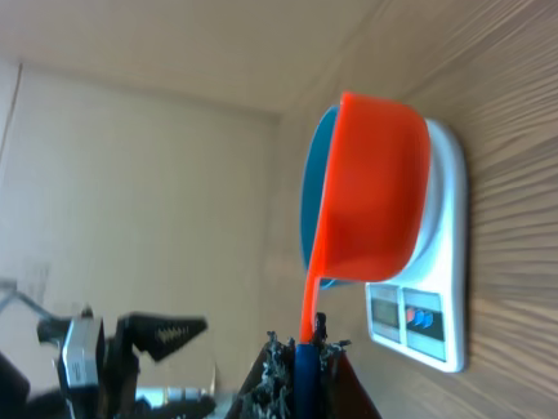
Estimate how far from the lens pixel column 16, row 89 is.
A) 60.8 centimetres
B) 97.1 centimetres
B) 97.1 centimetres
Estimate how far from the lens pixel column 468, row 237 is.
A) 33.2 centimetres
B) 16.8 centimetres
A) 33.2 centimetres
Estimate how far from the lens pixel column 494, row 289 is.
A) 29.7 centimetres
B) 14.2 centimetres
A) 29.7 centimetres
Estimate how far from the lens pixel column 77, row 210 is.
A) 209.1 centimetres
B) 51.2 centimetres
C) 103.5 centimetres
C) 103.5 centimetres
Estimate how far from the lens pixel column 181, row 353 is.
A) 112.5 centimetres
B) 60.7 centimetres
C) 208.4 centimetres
A) 112.5 centimetres
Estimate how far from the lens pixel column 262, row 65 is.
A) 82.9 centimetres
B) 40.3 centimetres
A) 82.9 centimetres
